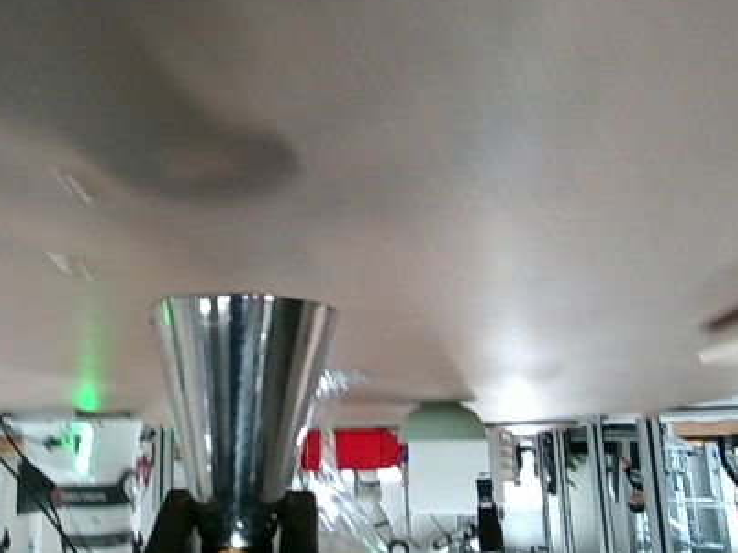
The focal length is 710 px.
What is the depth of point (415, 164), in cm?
14.7
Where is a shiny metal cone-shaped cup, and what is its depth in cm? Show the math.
Location: (243, 353)
Opposite edges: (243, 294), (243, 546)
Size in pixels = 546 - 294 = 252 px
Physical size ~ 4.8 cm
Distance = focal length * physical size / size in pixels = 710 * 4.8 / 252 = 13.5 cm
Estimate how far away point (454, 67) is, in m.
0.109
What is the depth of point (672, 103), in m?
0.122
